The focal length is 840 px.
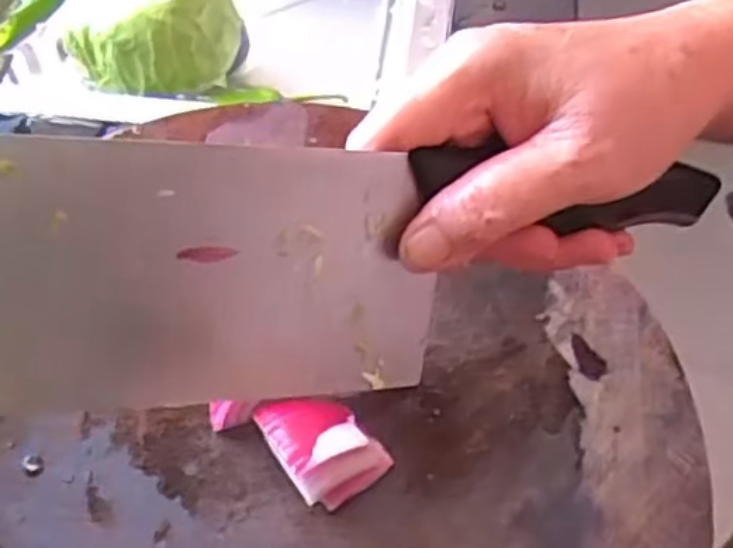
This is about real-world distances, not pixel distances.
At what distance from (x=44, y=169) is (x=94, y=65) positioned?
400mm

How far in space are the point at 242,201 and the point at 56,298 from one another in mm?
61

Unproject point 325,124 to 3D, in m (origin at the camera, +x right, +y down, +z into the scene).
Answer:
(-0.023, -0.083, 0.460)

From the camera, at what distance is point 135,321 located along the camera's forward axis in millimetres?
241

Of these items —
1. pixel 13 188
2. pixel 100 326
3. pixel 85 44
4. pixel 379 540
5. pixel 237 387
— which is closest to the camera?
pixel 13 188

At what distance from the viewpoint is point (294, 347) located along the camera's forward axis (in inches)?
10.60

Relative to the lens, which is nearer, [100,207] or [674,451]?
[100,207]

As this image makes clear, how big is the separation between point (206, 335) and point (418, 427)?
0.468ft

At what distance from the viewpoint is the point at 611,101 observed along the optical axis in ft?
0.858

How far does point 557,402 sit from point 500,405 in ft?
0.082

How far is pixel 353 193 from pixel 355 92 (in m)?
0.537

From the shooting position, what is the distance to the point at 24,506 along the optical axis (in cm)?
34.2

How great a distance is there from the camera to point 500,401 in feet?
1.242

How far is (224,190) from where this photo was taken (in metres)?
0.240

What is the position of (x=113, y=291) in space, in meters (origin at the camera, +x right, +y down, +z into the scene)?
(-0.073, 0.005, 0.235)

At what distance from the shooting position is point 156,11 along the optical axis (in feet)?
1.813

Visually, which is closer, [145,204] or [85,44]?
[145,204]

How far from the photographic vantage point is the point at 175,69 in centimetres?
58.1

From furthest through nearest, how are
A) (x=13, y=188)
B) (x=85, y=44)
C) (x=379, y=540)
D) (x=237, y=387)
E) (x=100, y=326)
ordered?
(x=85, y=44)
(x=379, y=540)
(x=237, y=387)
(x=100, y=326)
(x=13, y=188)

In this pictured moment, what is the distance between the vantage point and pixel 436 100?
0.260m

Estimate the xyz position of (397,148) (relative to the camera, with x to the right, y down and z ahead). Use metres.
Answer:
(0.009, -0.040, 0.265)

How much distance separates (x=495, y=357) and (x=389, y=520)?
0.294 ft

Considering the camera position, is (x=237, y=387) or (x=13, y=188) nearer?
(x=13, y=188)
